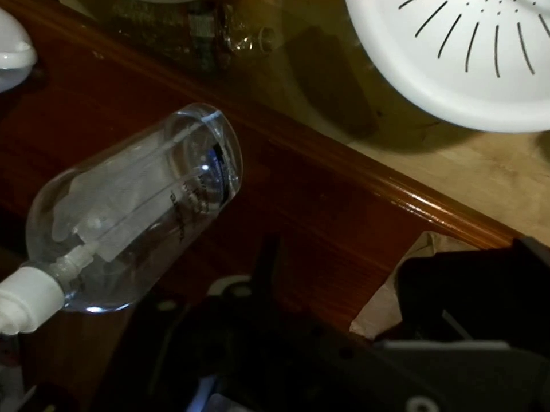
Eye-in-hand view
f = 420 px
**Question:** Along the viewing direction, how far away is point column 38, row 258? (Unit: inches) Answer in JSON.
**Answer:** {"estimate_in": 9.6}

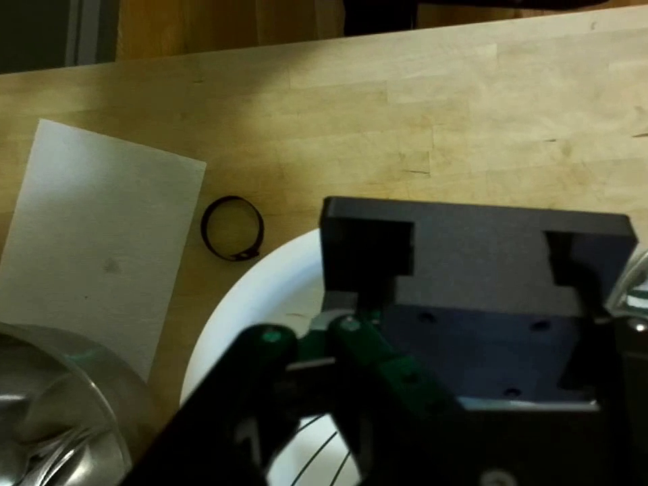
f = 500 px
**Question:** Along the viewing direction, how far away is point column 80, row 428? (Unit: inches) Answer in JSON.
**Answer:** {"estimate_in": 18.4}

